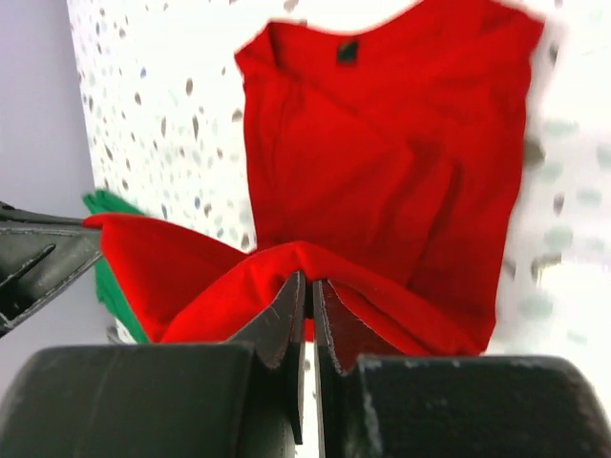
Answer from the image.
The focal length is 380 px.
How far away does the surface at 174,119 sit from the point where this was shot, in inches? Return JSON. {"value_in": 18.1}
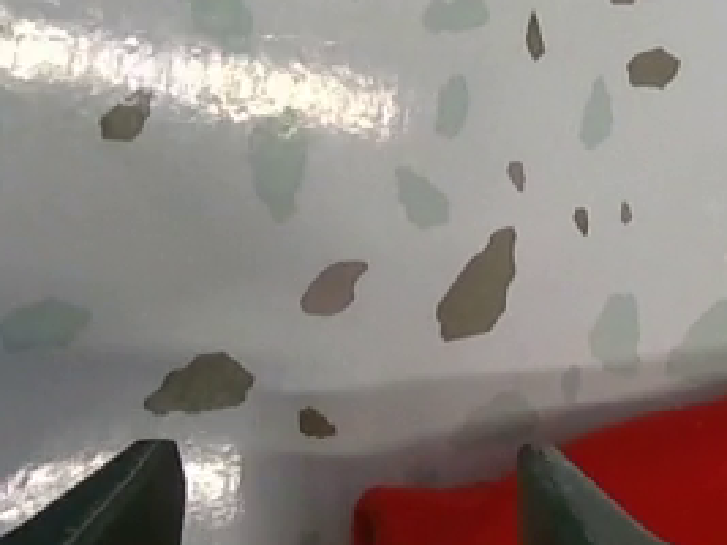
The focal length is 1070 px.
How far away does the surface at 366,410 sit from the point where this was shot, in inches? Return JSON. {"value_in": 7.9}
